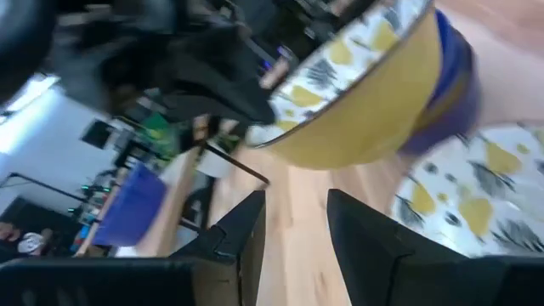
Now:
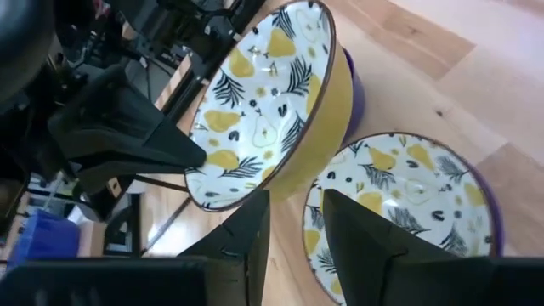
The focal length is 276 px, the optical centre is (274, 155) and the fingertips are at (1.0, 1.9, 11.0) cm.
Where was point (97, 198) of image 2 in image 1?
[183, 138]
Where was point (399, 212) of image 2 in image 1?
[516, 227]
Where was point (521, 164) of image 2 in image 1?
out of view
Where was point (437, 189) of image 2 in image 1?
out of view
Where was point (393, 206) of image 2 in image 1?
[506, 220]
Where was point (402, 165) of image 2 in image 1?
[530, 168]
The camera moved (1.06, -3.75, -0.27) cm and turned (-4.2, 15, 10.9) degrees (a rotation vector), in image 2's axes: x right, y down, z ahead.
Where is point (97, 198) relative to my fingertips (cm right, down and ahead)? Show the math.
Same point in image 1: (183, 138)
Lens distortion: small
With the camera's turn undone = (183, 138) rotated by (4.2, -15, -10.9) degrees = (89, 141)
Shift in y = 141 - 198 = -57 px
Pixels from centre = 141 - 155 = -14 px
Depth = (focal length * move down - pixels from centre * move ahead) / shift = (276 * (-3.75) - (-14) * (-0.27)) / (-57) = (-1035 - 3.78) / (-57) = -1038.78 / (-57) = 18.2 cm
Right of the camera = (x - centre x) * depth / focal length = (97 - 274) * 18.2 / 276 = -11.7 cm
Down from the camera = (y - centre y) * depth / focal length = (198 - 155) * 18.2 / 276 = 2.8 cm
Offset = (right, down, depth) - fingertips = (-11.7, 2.8, 18.2) - (1.0, 1.9, 11.0) = (-12.7, 0.9, 7.2) cm
Would closing now pinch that exact spot? no
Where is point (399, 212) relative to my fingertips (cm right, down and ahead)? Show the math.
Same point in image 1: (516, 227)
Lens distortion: small
With the camera's turn undone = (516, 227) rotated by (4.2, -15, -10.9) degrees = (414, 163)
Shift in y = 163 - 212 = -49 px
Pixels from centre = 163 - 155 = 8 px
Depth = (focal length * move down - pixels from centre * move ahead) / shift = (276 * (-3.75) - 8 * (-0.27)) / (-49) = (-1035 - (-2.16)) / (-49) = -1032.84 / (-49) = 21.1 cm
Right of the camera = (x - centre x) * depth / focal length = (399 - 274) * 21.1 / 276 = 9.6 cm
Down from the camera = (y - centre y) * depth / focal length = (212 - 155) * 21.1 / 276 = 4.4 cm
Offset = (right, down, depth) - fingertips = (9.6, 4.4, 21.1) - (1.0, 1.9, 11.0) = (8.6, 2.5, 10.1) cm
Would closing now pinch that exact spot? no
